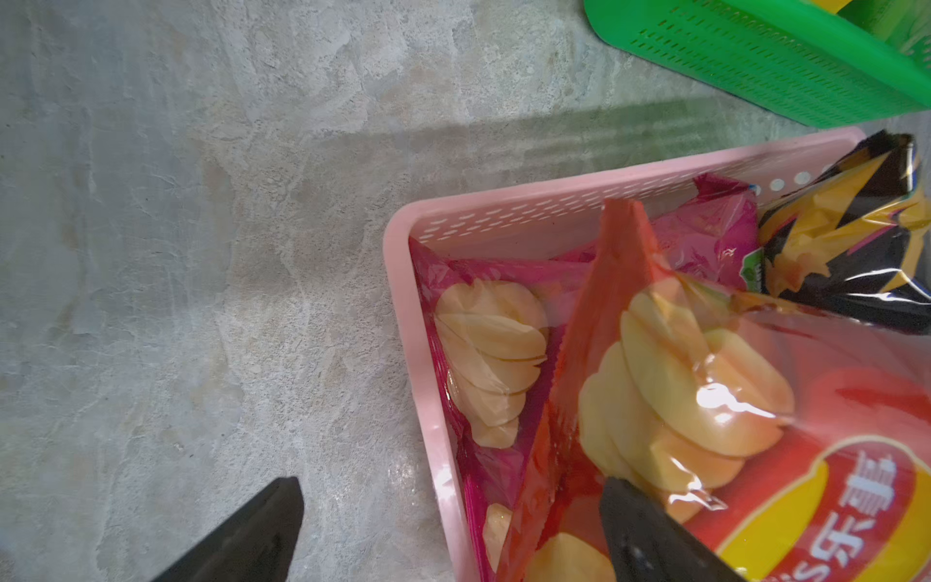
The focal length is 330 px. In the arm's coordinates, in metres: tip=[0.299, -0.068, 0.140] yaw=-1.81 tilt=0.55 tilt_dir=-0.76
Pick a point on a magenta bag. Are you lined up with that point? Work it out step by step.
Magenta bag: pixel (473, 292)
Spot straight below the gripper: (421, 428)
Gap right in the image ~ 0.025 m
Gap up in the image ~ 0.055 m
Image right, in the arm's axes = (cos(yaw), sin(yaw)) = (cos(-1.81), sin(-1.81)) = (-0.237, -0.972)
Image up, in the arm's axes = (-sin(yaw), cos(yaw)) = (0.972, -0.237)
Move = gap right * image right + gap up * image up = 0.025 * (-0.237, -0.972) + 0.055 * (0.972, -0.237) = (0.048, -0.037) m
Target = tip + move = (0.299, -0.068) + (0.048, -0.037) = (0.347, -0.105) m
Length of the move = sqrt(0.048**2 + (-0.037)**2) = 0.061 m
Lined up (within 0.02 m)? 0.061 >= 0.02, so no
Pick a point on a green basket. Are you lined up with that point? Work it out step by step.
Green basket: pixel (774, 51)
Spot straight below the gripper: (421, 428)
Gap right in the image ~ 0.249 m
Gap up in the image ~ 0.213 m
Image right, in the arm's axes = (cos(yaw), sin(yaw)) = (cos(-1.81), sin(-1.81)) = (-0.237, -0.972)
Image up, in the arm's axes = (-sin(yaw), cos(yaw)) = (0.972, -0.237)
Move = gap right * image right + gap up * image up = 0.249 * (-0.237, -0.972) + 0.213 * (0.972, -0.237) = (0.148, -0.293) m
Target = tip + move = (0.299, -0.068) + (0.148, -0.293) = (0.447, -0.361) m
Length of the move = sqrt(0.148**2 + (-0.293)**2) = 0.328 m
Lined up (within 0.02 m)? 0.328 >= 0.02, so no
